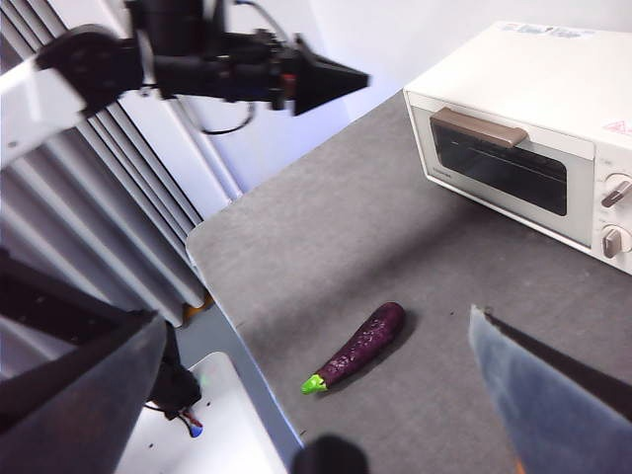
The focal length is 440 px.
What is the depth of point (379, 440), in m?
0.513
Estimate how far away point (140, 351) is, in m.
0.111
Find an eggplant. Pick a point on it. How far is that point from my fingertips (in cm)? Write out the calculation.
Where the fingertips would meet: pixel (323, 321), depth: about 13.4 cm
Eggplant: pixel (382, 326), depth: about 57.7 cm
Forward = object depth - fingertip depth = 57.7 - 13.4 = 44.3 cm
Right of the fingertips: about 7.6 cm
Down from the fingertips: about 9.2 cm
Straight-line distance = sqrt(forward^2 + right^2 + down^2) = sqrt(44.3^2 + 7.6^2 + 9.2^2) = 45.9 cm
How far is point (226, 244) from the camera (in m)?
0.880
